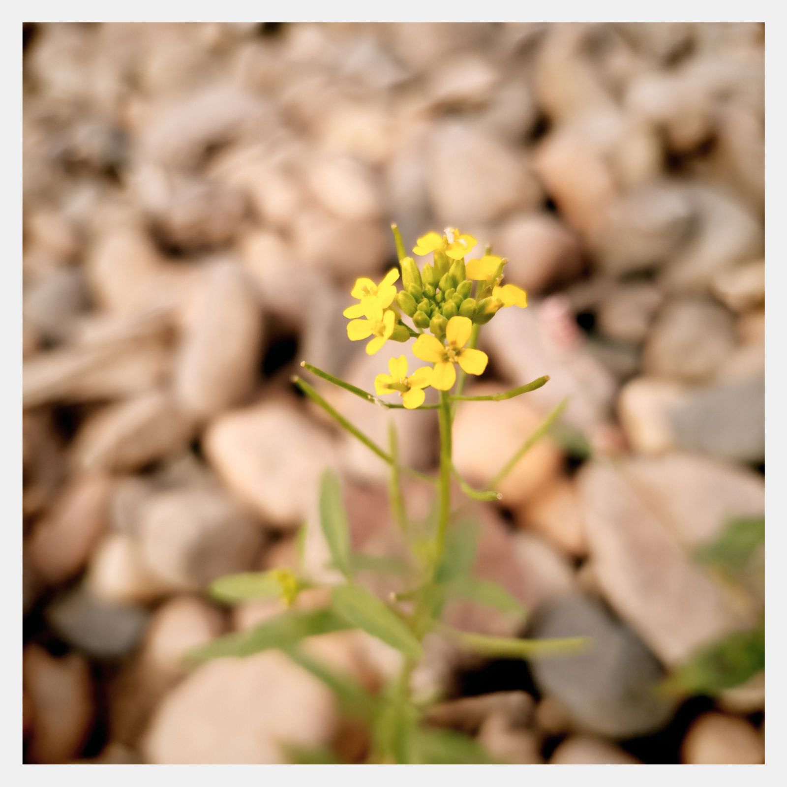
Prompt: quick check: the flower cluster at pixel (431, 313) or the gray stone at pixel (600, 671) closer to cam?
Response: The flower cluster is closer.

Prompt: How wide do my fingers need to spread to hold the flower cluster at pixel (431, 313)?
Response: Something like 1.8 cm.

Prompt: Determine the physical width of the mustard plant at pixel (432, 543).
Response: Around 3.7 cm across.

